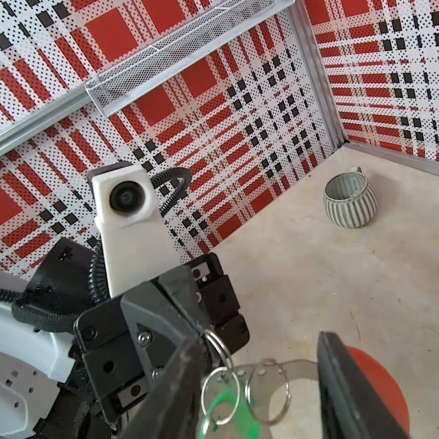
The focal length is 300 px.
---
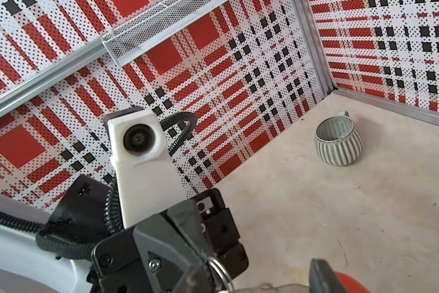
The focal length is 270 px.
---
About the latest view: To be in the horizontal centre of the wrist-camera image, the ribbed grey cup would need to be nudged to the left.
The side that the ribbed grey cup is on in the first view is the right.
